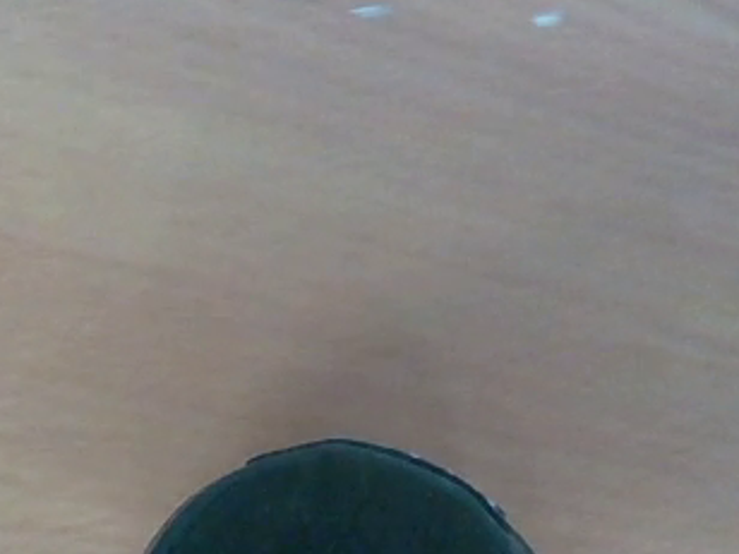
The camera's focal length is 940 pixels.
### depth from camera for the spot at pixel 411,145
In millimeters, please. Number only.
184

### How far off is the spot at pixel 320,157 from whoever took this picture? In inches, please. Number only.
7

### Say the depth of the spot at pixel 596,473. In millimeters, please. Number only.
177

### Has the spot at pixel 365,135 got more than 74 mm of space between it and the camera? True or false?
True

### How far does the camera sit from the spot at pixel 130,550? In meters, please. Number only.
0.16

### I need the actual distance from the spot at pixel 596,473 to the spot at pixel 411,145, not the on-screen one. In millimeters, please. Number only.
72

